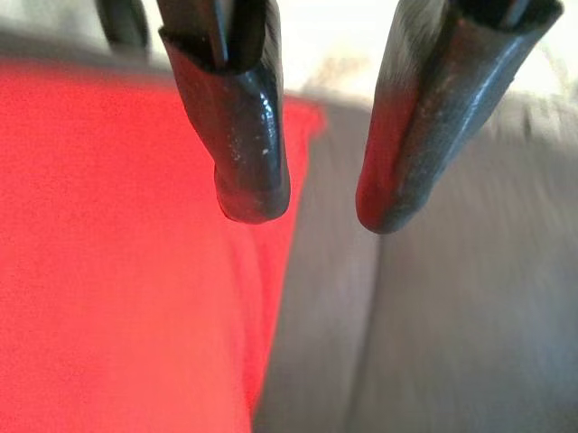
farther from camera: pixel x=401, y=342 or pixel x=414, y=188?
The farther one is pixel x=401, y=342.

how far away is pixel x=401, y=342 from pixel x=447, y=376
Just about 3.4 in.

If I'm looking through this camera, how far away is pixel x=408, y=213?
The camera is 3.4 in from pixel x=408, y=213.

